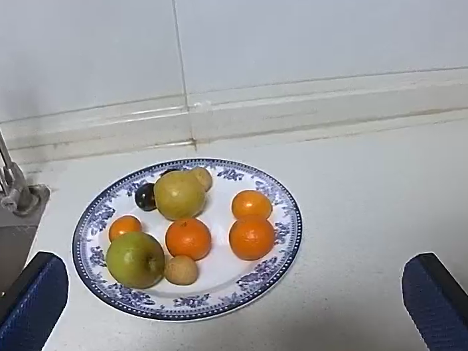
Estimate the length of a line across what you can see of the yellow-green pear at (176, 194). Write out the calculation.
Physical size ≈ 4.8 cm
Edges: (155, 199), (204, 188)
Size in the image = √((204 − 155)² + (199 − 188)²) = 50 px
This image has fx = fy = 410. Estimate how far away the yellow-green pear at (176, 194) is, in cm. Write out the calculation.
Distance from the camera = focal length × physical size ÷ size in the image = 410 × 4.8 ÷ 50 = 39.4 cm
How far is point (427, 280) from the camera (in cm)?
9.4
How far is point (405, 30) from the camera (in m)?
0.50
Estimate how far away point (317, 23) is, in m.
0.48
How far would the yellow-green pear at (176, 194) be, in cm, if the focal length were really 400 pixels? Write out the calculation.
Distance from the camera = focal length × physical size ÷ size in the image = 400 × 4.8 ÷ 50 = 38.4 cm
